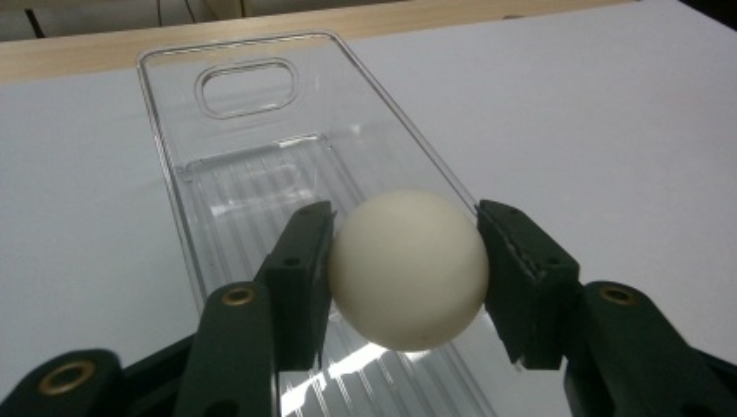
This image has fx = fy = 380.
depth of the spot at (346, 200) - 23.1 cm
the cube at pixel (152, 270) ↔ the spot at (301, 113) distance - no cube visible
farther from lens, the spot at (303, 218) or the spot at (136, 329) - the spot at (136, 329)
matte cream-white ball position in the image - (409, 268)
